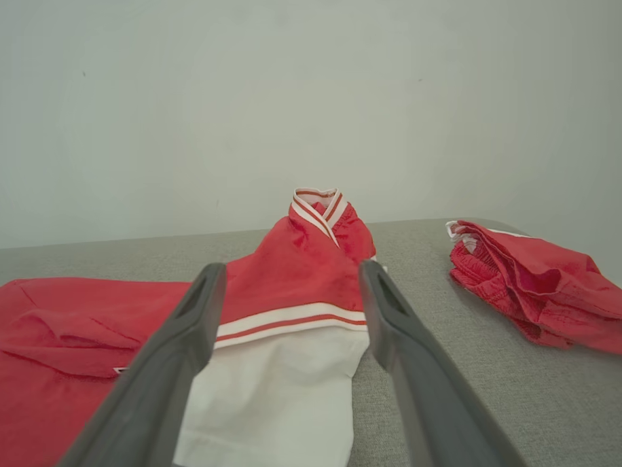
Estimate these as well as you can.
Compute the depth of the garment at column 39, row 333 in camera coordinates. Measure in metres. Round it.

Roughly 0.24 m.

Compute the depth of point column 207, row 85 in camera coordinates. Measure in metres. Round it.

Roughly 0.58 m.

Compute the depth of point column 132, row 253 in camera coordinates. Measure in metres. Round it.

Roughly 0.42 m.

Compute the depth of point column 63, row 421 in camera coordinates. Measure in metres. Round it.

Roughly 0.19 m.

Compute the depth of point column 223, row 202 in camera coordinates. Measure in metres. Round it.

Roughly 0.65 m.

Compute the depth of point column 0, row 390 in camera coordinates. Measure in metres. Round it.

Roughly 0.20 m.

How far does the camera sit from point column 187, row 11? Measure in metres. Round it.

0.54 m, roughly.

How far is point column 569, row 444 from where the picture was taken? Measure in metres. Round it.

Close to 0.19 m.

